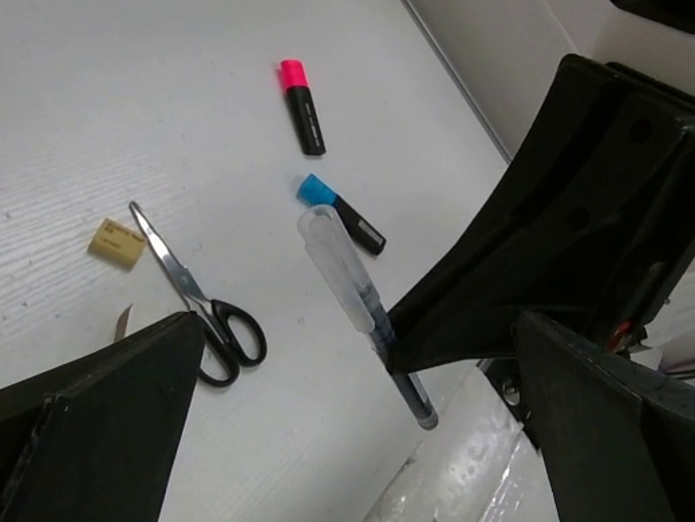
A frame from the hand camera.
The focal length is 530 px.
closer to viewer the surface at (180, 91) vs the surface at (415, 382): surface at (415, 382)
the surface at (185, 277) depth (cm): 40.8
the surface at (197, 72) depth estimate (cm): 49.2
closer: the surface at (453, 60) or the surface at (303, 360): surface at (303, 360)
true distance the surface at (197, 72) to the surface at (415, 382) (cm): 40.1
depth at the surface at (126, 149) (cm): 42.2
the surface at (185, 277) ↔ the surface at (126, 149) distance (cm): 11.3
